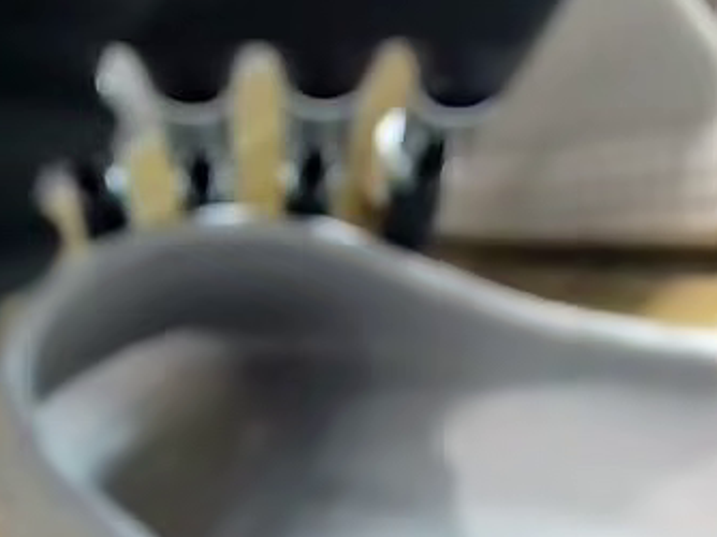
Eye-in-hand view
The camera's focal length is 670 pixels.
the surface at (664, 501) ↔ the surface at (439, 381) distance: 4.6 cm.
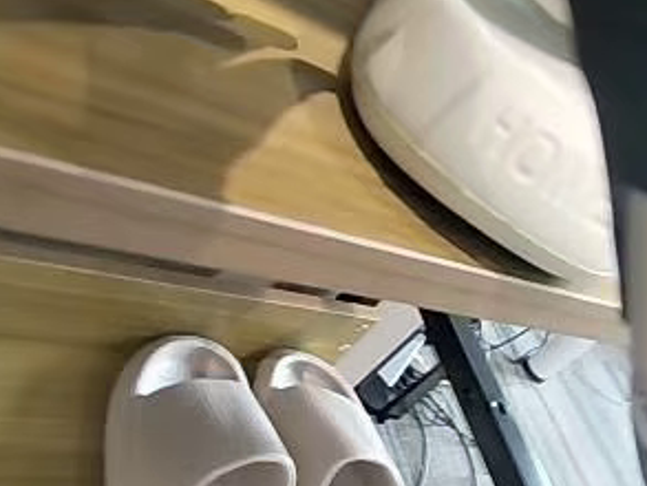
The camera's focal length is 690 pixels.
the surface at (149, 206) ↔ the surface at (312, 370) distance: 39.6 cm.
